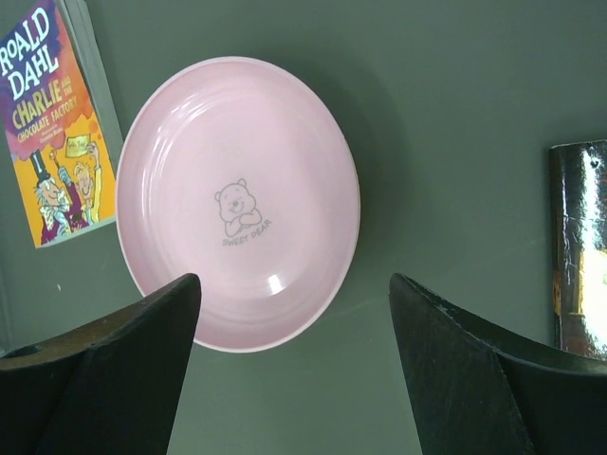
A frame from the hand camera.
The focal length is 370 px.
With the camera held level facing north, which way from centre lies the dark book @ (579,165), west or east?
(A) east (B) west
(A)
If the dark book slid sideways at a constant speed, which way, right or left, would get it out of the photo sooner?
(A) right (B) left
(A)
